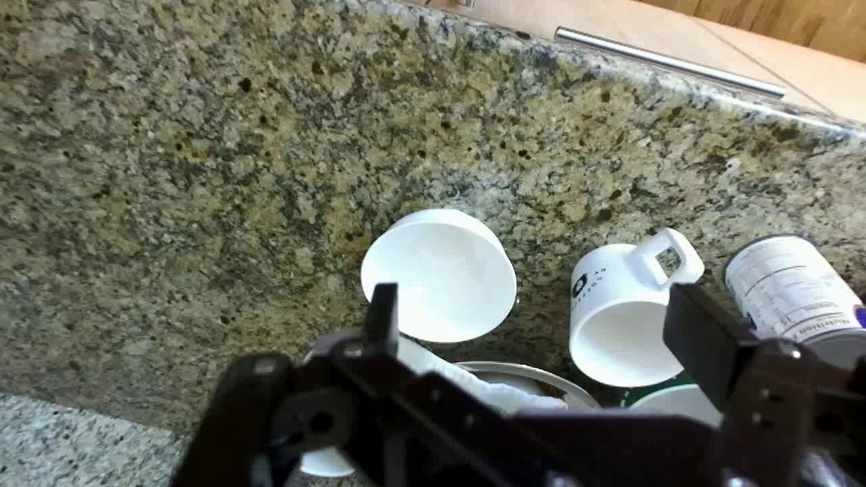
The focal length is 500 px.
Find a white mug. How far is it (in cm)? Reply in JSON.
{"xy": [620, 281], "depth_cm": 37.8}
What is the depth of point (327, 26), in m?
0.362
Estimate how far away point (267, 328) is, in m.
0.551
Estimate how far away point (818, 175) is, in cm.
38.3
